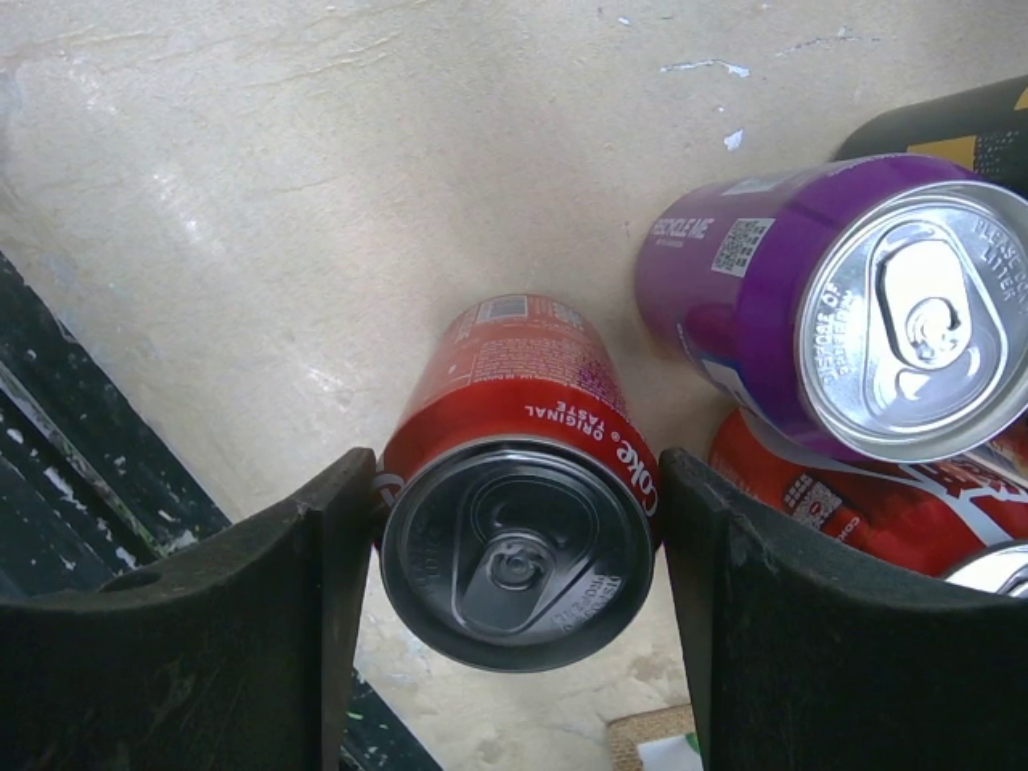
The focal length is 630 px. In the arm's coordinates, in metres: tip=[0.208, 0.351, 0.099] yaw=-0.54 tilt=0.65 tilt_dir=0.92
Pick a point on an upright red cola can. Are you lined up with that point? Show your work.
Upright red cola can: at (514, 482)
Where the gripper would land if lowered straight down: (519, 460)
Gap right in the picture ≈ -0.003 m
Gap up in the picture ≈ 0.007 m (measured parallel to the ground, though from here the point appears below the landing spot)
Picture right, in the arm's axes = (cos(yaw), sin(yaw)) = (cos(-0.54), sin(-0.54)) = (0.858, -0.514)
Picture up, in the arm's axes = (-sin(yaw), cos(yaw)) = (0.514, 0.858)
Move = gap right × picture right + gap up × picture up = -0.003 × (0.858, -0.514) + 0.007 × (0.514, 0.858) = (0.001, 0.008) m
New position = tip + move = (0.208, 0.351) + (0.001, 0.008) = (0.209, 0.359) m
Length of the move = √(0.001² + 0.008²) = 0.008 m
Lined up (within 0.02 m)? 0.008 < 0.02, so yes
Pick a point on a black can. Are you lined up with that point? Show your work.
Black can: at (962, 119)
Where the gripper would land if lowered straight down: (519, 460)
Gap right in the picture ≈ 0.114 m
Gap up in the picture ≈ 0.080 m
Picture right, in the arm's axes = (cos(yaw), sin(yaw)) = (cos(-0.54), sin(-0.54)) = (0.858, -0.514)
Picture up, in the arm's axes = (-sin(yaw), cos(yaw)) = (0.514, 0.858)
Move = gap right × picture right + gap up × picture up = 0.114 × (0.858, -0.514) + 0.080 × (0.514, 0.858) = (0.139, 0.010) m
New position = tip + move = (0.208, 0.351) + (0.139, 0.010) = (0.347, 0.361) m
Length of the move = √(0.139² + 0.010²) = 0.139 m
Lined up (within 0.02 m)? 0.139 ≥ 0.02, so no
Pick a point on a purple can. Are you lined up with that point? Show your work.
Purple can: at (836, 314)
Where the gripper would land if lowered straight down: (519, 460)
Gap right in the picture ≈ 0.058 m
Gap up in the picture ≈ 0.037 m
Picture right, in the arm's axes = (cos(yaw), sin(yaw)) = (cos(-0.54), sin(-0.54)) = (0.858, -0.514)
Picture up, in the arm's axes = (-sin(yaw), cos(yaw)) = (0.514, 0.858)
Move = gap right × picture right + gap up × picture up = 0.058 × (0.858, -0.514) + 0.037 × (0.514, 0.858) = (0.069, 0.002) m
New position = tip + move = (0.208, 0.351) + (0.069, 0.002) = (0.277, 0.353) m
Length of the move = √(0.069² + 0.002²) = 0.069 m
Lined up (within 0.02 m)? 0.069 ≥ 0.02, so no
